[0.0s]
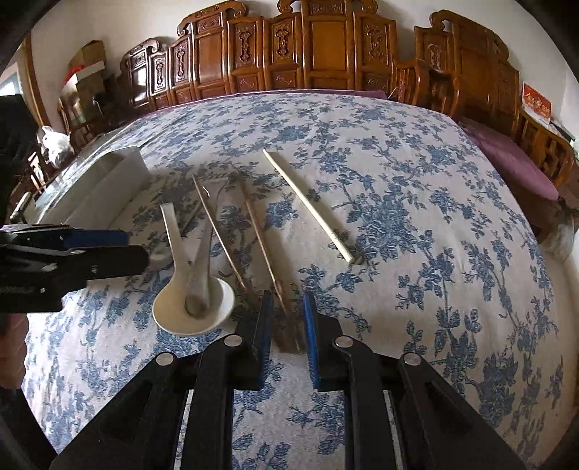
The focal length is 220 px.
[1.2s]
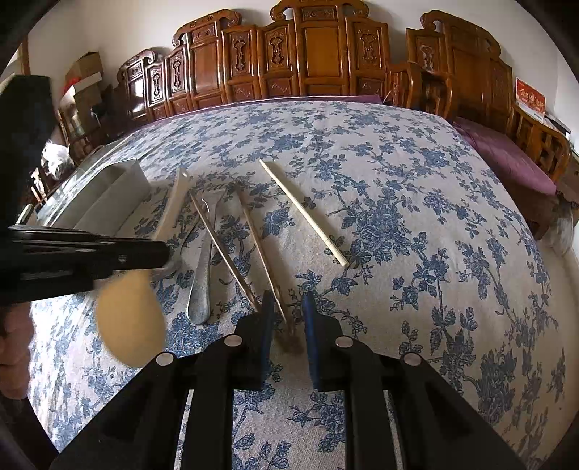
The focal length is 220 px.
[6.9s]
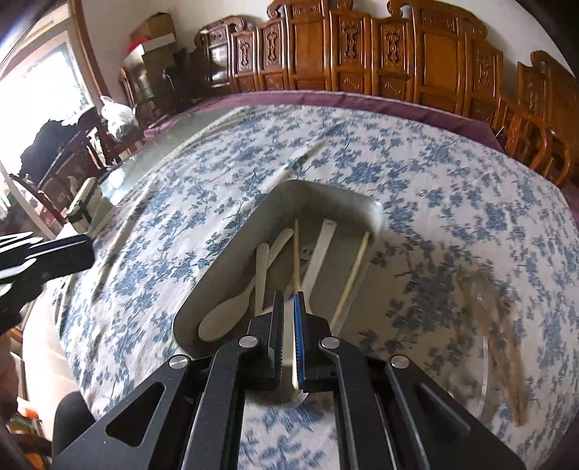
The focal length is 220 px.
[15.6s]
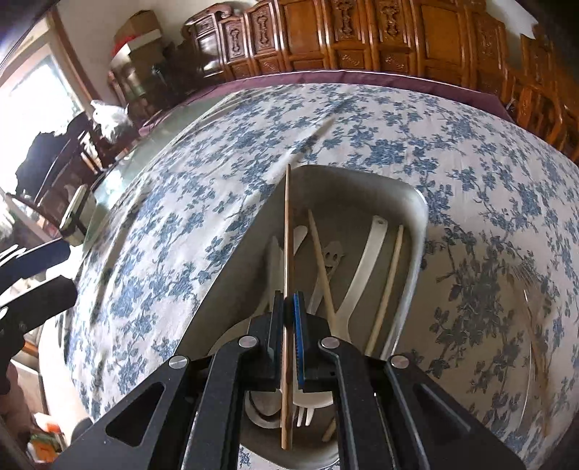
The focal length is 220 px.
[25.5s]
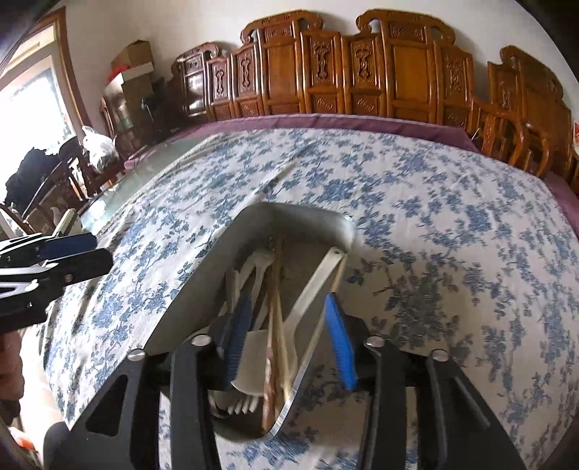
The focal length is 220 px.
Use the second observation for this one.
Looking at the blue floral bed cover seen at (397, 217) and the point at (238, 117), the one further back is the point at (238, 117).
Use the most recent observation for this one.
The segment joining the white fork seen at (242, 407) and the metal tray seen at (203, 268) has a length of 12.7 centimeters.
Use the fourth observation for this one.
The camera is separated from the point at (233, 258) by 15.8 centimeters.
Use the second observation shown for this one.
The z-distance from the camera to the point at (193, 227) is 21.6 centimeters.
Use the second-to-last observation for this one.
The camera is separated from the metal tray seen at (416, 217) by 15.5 centimeters.
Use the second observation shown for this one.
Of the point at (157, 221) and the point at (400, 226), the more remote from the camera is the point at (157, 221).
